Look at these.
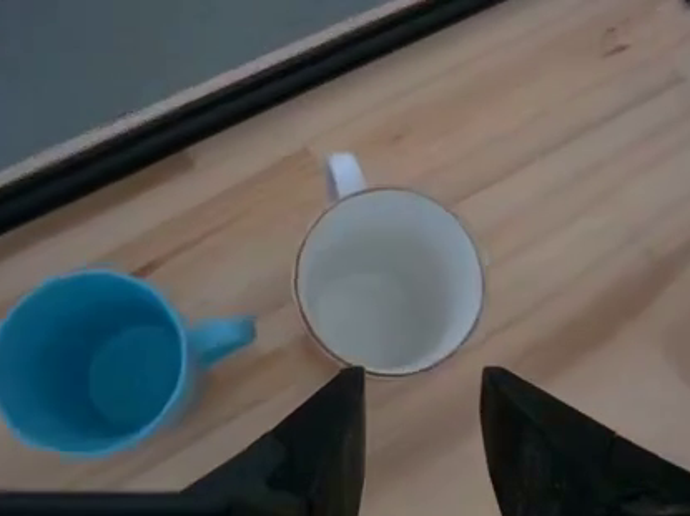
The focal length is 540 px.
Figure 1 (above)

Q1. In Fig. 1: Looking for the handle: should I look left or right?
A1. left

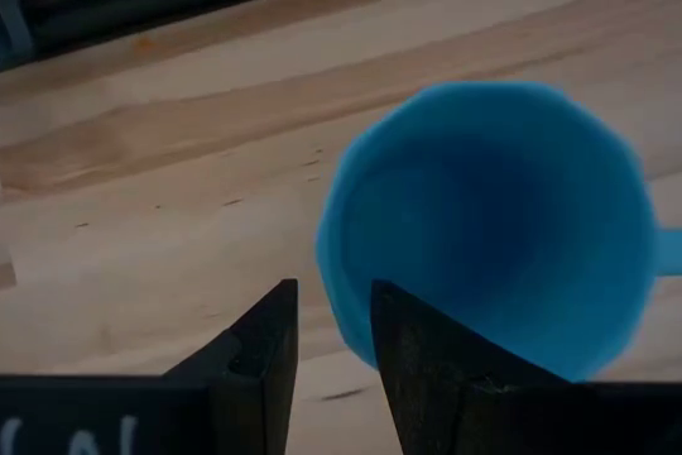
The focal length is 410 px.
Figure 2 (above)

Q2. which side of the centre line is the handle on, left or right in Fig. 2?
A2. right

